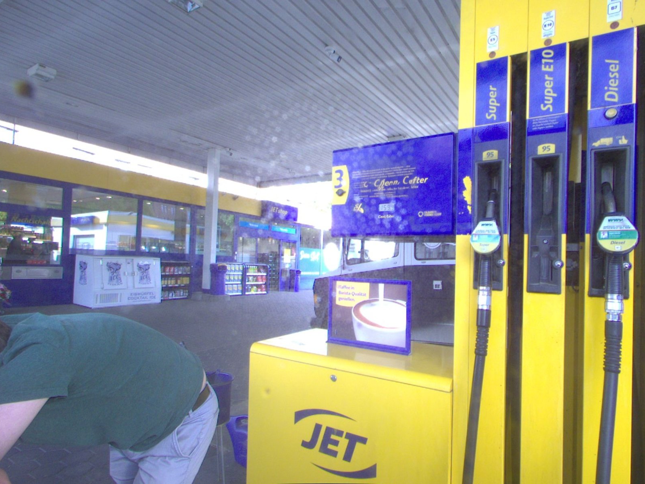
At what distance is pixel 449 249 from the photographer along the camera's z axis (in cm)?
138

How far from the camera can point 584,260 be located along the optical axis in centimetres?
108

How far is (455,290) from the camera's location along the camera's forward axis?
513 cm

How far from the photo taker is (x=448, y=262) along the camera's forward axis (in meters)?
1.33

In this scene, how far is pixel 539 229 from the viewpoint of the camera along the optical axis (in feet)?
3.95

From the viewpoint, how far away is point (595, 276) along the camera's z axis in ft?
3.85

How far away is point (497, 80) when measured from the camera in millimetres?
1149

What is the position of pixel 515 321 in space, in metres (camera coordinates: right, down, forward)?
(2.39, 0.92, 4.74)

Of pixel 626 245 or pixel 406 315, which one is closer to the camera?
pixel 626 245

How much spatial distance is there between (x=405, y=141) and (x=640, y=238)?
711 millimetres

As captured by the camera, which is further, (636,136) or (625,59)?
(636,136)

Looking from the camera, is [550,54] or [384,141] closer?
[550,54]

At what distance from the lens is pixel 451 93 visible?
1188mm

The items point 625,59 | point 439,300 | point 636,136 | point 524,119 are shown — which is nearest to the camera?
point 625,59

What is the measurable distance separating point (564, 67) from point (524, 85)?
11 cm

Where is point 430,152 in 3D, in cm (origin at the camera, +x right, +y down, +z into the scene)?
(36, -28, 127)

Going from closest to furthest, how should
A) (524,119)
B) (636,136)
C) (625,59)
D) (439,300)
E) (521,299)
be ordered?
(625,59), (636,136), (524,119), (521,299), (439,300)

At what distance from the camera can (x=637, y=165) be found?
1.16 metres

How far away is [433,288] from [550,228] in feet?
13.7

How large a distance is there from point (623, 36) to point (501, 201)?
20.9 inches

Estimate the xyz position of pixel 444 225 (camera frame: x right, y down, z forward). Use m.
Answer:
(0.46, -0.06, 1.42)

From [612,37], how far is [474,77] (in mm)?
337

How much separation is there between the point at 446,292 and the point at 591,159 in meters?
4.34
